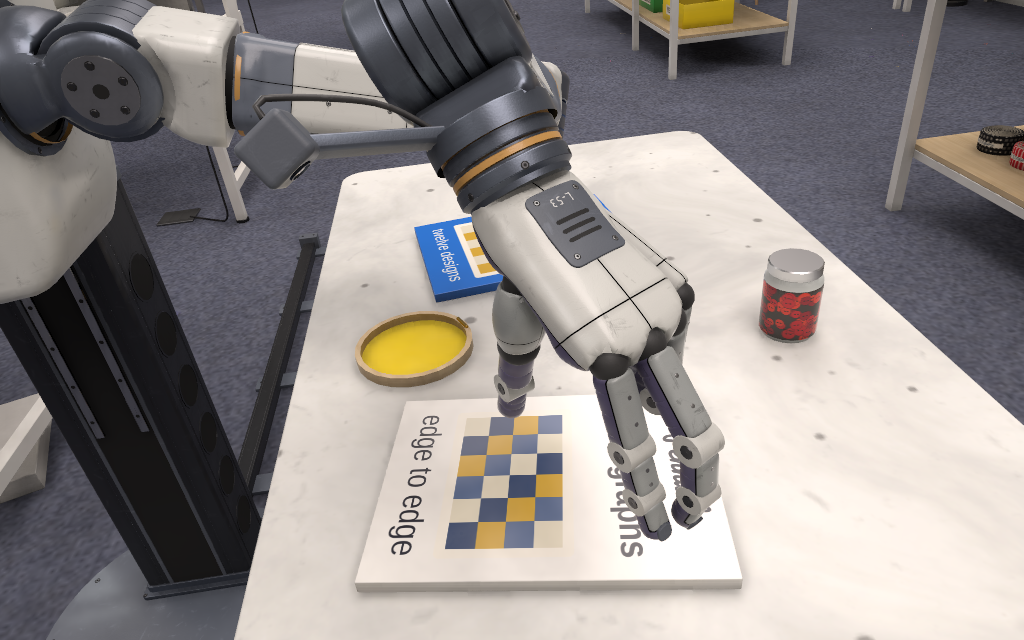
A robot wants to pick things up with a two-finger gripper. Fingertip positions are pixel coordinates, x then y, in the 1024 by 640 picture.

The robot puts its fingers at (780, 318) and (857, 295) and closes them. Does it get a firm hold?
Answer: No

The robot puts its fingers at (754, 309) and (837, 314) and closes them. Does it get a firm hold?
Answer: No

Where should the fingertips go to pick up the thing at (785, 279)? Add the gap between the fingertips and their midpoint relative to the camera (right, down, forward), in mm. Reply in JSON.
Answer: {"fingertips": [[752, 283], [833, 292]], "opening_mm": 78, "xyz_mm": [289, -33, 728]}

